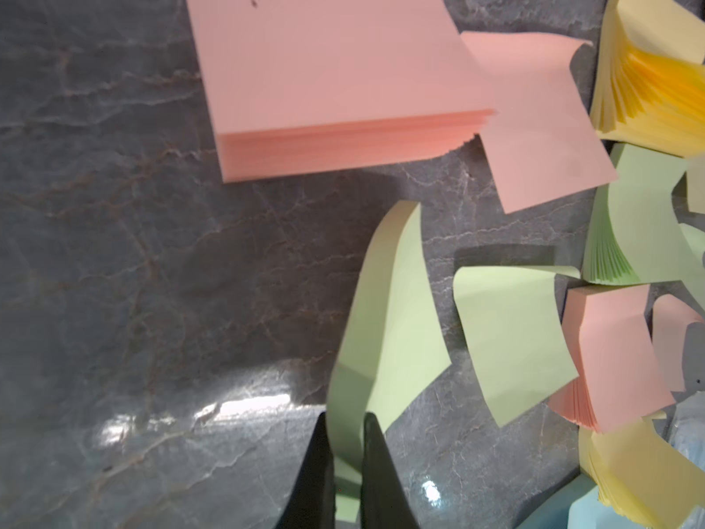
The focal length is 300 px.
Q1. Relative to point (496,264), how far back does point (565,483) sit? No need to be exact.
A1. About 8 centimeters.

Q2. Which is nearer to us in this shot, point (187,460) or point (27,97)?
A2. Point (27,97).

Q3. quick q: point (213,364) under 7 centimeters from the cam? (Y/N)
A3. N.

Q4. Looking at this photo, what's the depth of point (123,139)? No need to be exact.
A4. About 8 centimeters.

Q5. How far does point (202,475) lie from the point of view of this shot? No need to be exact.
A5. About 11 centimeters.

